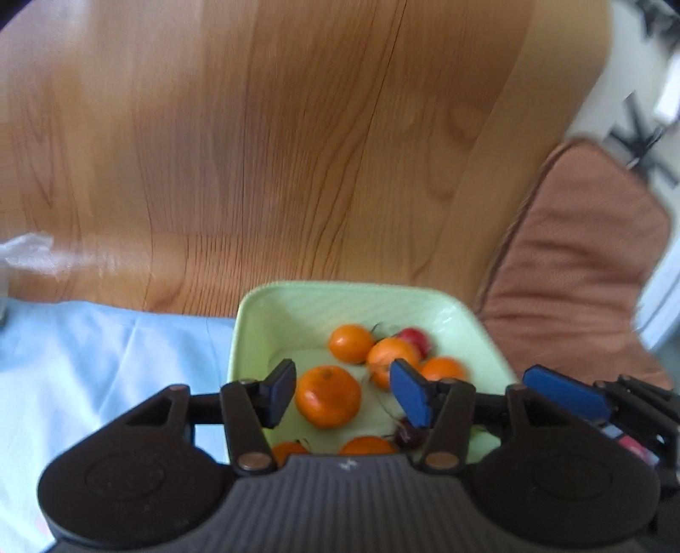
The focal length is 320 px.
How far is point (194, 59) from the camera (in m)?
0.151
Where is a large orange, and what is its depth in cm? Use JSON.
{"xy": [327, 392], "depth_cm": 18.0}
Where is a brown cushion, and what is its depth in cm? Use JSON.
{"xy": [579, 254], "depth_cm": 29.3}
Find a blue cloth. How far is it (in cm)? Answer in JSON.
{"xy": [123, 346], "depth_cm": 20.1}
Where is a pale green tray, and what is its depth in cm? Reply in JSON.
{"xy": [281, 319], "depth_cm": 23.0}
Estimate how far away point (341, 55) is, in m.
0.163
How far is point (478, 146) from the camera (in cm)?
22.4
